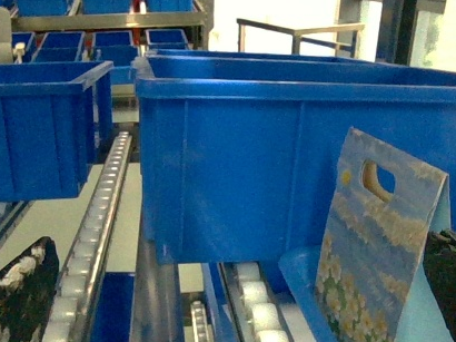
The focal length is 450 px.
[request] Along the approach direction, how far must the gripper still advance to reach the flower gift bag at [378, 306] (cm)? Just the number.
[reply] 11.3
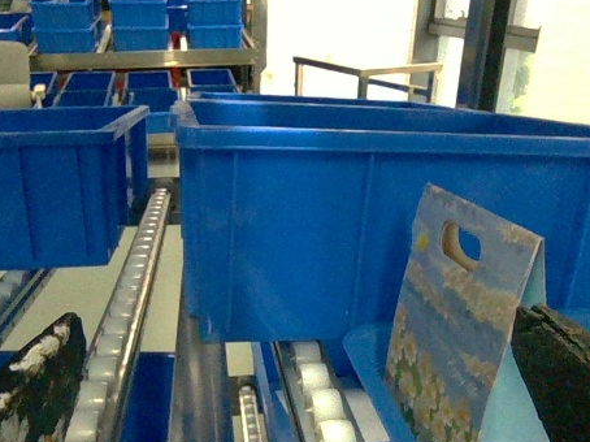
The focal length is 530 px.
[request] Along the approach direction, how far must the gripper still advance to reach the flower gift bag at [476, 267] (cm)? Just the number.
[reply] 14.6
